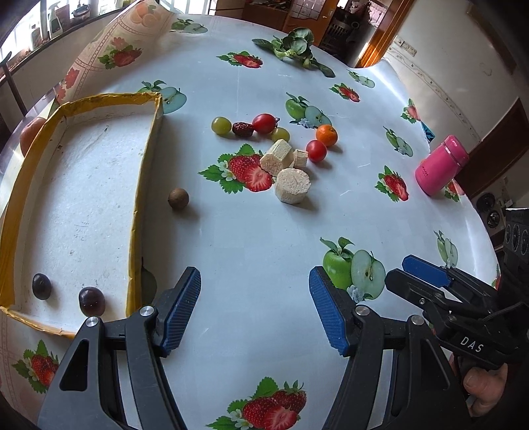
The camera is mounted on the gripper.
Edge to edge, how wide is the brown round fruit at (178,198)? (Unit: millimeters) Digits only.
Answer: 21
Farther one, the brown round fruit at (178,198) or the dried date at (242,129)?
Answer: dried date
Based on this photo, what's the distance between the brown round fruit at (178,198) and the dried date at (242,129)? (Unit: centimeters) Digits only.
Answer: 13.0
